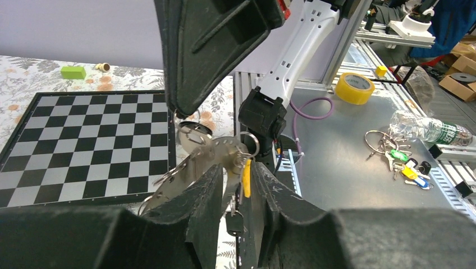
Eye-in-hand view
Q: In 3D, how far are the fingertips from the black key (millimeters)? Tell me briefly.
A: Around 311 millimetres to the black key.
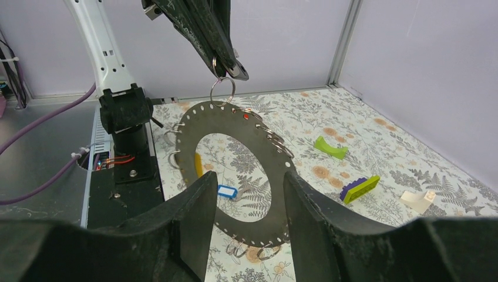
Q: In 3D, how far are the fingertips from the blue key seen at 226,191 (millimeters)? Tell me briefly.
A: Around 349 millimetres to the blue key seen at 226,191.
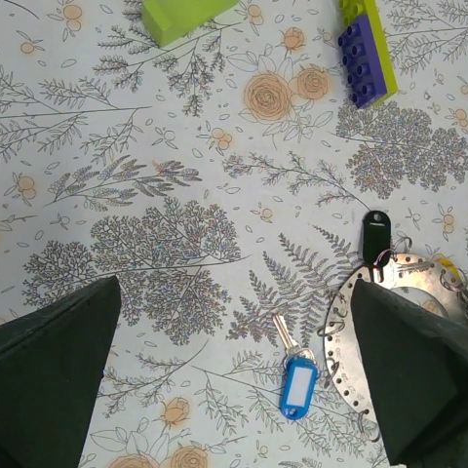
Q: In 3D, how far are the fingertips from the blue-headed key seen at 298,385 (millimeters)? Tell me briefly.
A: Around 196 millimetres to the blue-headed key seen at 298,385.
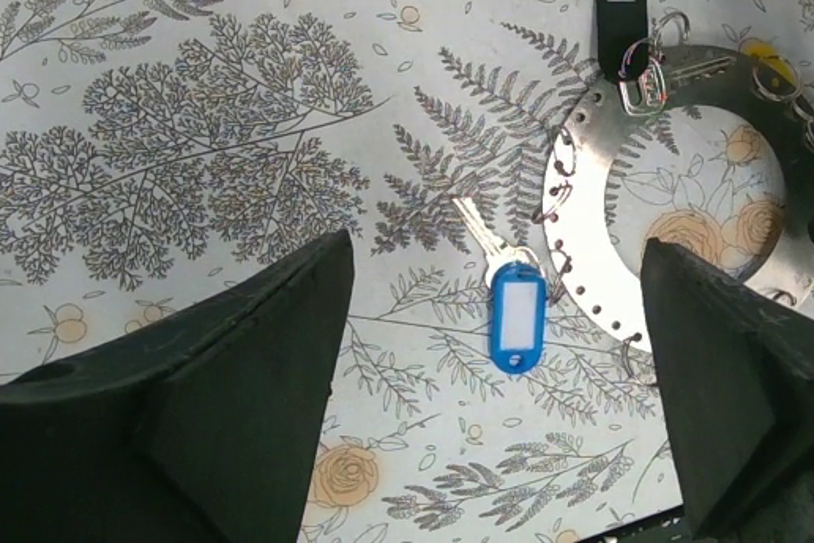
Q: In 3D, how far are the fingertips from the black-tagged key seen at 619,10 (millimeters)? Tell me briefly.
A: Around 177 millimetres to the black-tagged key seen at 619,10.
